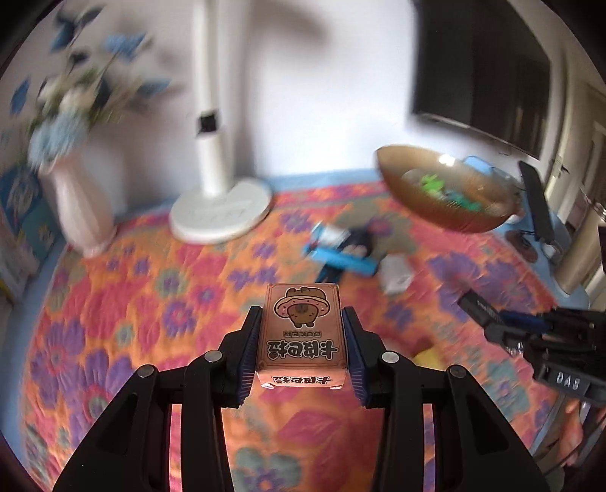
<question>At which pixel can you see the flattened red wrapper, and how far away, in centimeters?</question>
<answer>I don't see the flattened red wrapper anywhere in the frame.</answer>
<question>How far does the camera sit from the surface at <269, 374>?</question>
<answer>In this image, the depth of the surface at <269, 374> is roughly 9.4 centimeters.</answer>
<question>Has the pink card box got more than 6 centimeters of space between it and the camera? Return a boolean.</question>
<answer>True</answer>
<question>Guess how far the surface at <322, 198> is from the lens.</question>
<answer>Relative to the camera, the surface at <322, 198> sits at a depth of 35.8 centimeters.</answer>
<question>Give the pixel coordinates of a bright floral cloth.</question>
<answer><124, 287></answer>
